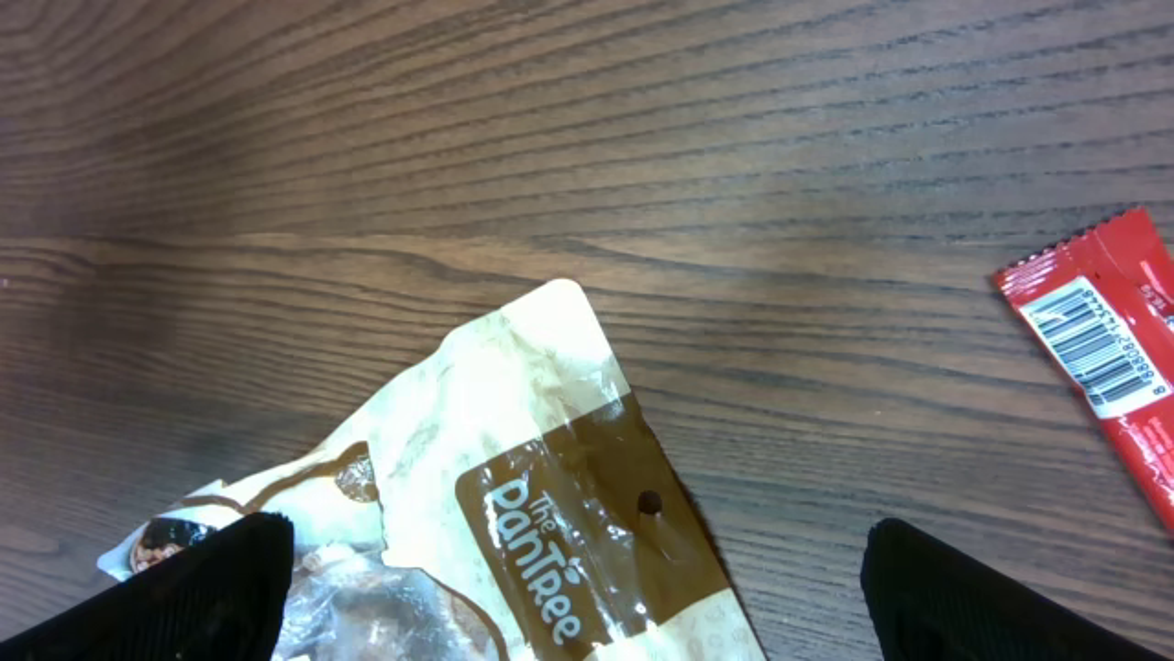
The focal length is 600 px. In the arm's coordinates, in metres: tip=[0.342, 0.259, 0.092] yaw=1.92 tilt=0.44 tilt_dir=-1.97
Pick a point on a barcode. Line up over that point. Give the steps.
Barcode: at (1090, 340)
Where the gripper would land: (687, 399)
Offset right in the image ≈ 0.102 m
Offset up in the image ≈ 0.025 m
Image right, in the arm's axes = (cos(yaw), sin(yaw)) = (cos(1.92), sin(1.92)) = (-0.342, 0.940)
Image up, in the arm's axes = (-sin(yaw), cos(yaw)) = (-0.940, -0.342)
Move = offset right × image right + offset up × image up = 0.102 × (-0.342, 0.940) + 0.025 × (-0.940, -0.342) = (-0.058, 0.087) m
New position = tip + move = (0.342, 0.259) + (-0.058, 0.087) = (0.284, 0.346) m
Distance to move = √((-0.058)² + 0.087²) = 0.105 m
Lined up before moving (within 0.02 m)? 0.105 ≥ 0.02, so no
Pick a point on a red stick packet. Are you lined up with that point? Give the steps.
Red stick packet: at (1090, 287)
Where the gripper would land: (687, 399)
Offset right in the image ≈ 0.100 m
Offset up in the image ≈ 0.038 m
Image right, in the arm's axes = (cos(yaw), sin(yaw)) = (cos(1.92), sin(1.92)) = (-0.342, 0.940)
Image up, in the arm's axes = (-sin(yaw), cos(yaw)) = (-0.940, -0.342)
Move = offset right × image right + offset up × image up = 0.100 × (-0.342, 0.940) + 0.038 × (-0.940, -0.342) = (-0.070, 0.081) m
New position = tip + move = (0.342, 0.259) + (-0.070, 0.081) = (0.272, 0.340) m
Distance to move = √((-0.070)² + 0.081²) = 0.107 m
Lined up (within 0.02 m)? 0.107 ≥ 0.02, so no
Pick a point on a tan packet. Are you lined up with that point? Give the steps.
Tan packet: at (540, 515)
Where the gripper would land: (687, 399)
Offset right in the image ≈ -0.042 m
Offset up in the image ≈ -0.036 m
Image right, in the arm's axes = (cos(yaw), sin(yaw)) = (cos(1.92), sin(1.92)) = (-0.342, 0.940)
Image up, in the arm's axes = (-sin(yaw), cos(yaw)) = (-0.940, -0.342)
Move = offset right × image right + offset up × image up = -0.042 × (-0.342, 0.940) + (-0.036) × (-0.940, -0.342) = (0.048, -0.027) m
New position = tip + move = (0.342, 0.259) + (0.048, -0.027) = (0.390, 0.232) m
Distance to move = √(0.048² + (-0.027)²) = 0.055 m
Lined up (within 0.02 m)? 0.055 ≥ 0.02, so no
